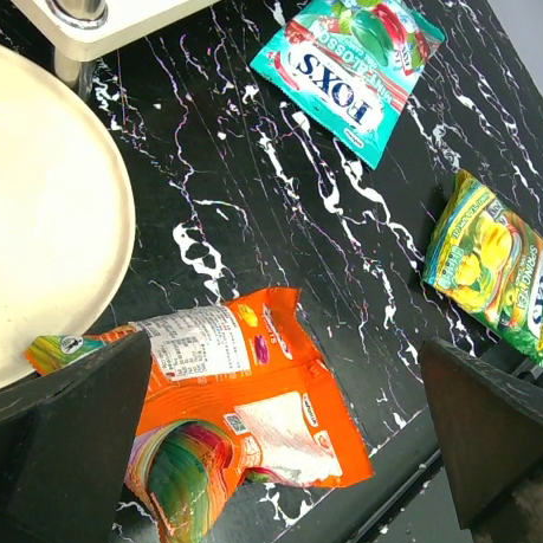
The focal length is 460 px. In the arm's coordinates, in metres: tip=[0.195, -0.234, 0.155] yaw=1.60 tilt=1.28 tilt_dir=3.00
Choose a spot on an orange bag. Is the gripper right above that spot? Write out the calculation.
Orange bag: at (221, 402)
Where the gripper would land: (198, 387)
Offset right in the image ~ 0.014 m
Offset up in the image ~ -0.006 m
Image right, in the arm's axes = (cos(yaw), sin(yaw)) = (cos(1.60), sin(1.60)) = (-0.029, 1.000)
Image up, in the arm's axes = (-sin(yaw), cos(yaw)) = (-1.000, -0.029)
Move = offset right * image right + offset up * image up = 0.014 * (-0.029, 1.000) + (-0.006) * (-1.000, -0.029) = (0.006, 0.014) m
Target = tip + move = (0.195, -0.234) + (0.006, 0.014) = (0.201, -0.220) m
Distance to move = sqrt(0.006**2 + 0.014**2) = 0.015 m
Lined up (within 0.02 m)? 0.015 < 0.02, so yes
